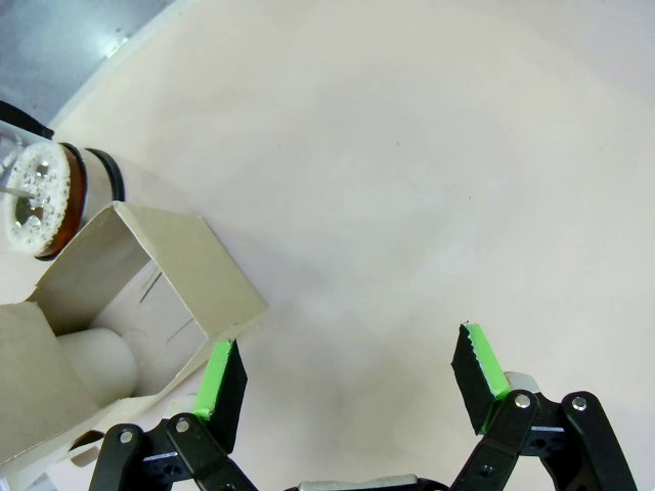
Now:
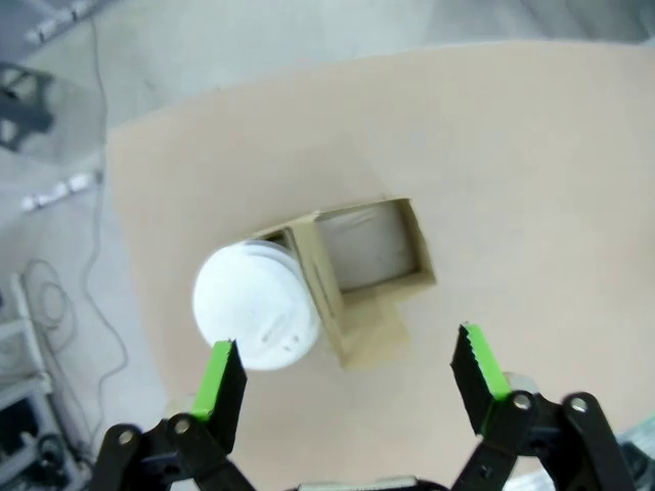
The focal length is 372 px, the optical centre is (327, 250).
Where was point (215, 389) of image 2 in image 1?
on the gripper
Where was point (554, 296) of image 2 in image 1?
[540, 244]
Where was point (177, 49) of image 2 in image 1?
hidden
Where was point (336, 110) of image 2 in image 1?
[106, 139]
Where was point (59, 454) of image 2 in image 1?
out of view
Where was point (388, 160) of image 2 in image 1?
[174, 163]
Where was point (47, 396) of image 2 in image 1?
out of view
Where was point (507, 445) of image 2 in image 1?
on the gripper
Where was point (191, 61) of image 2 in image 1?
hidden
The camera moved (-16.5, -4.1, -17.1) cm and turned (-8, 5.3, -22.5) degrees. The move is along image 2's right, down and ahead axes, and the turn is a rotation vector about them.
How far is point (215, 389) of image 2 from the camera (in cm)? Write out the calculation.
Same point in image 1: it moves with the camera, so can't triangulate
Estimated depth ~ 10.7 cm
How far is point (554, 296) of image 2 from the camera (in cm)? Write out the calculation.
Same point in image 1: (540, 244)
Lens distortion: too large to triangulate
Estimated depth ~ 40.3 cm
